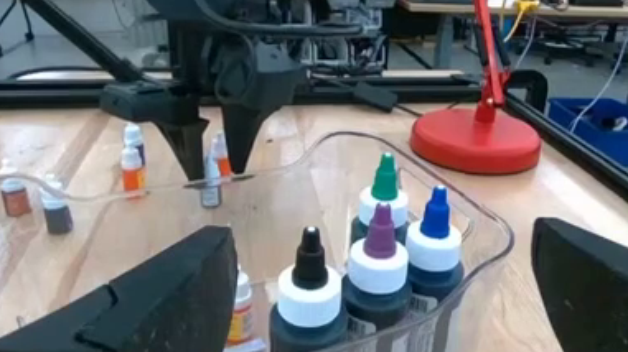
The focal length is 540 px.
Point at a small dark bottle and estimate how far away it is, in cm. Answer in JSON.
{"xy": [309, 318], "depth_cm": 22.3}
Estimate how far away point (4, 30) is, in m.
3.610
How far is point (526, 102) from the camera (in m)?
0.786
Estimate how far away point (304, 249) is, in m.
0.229
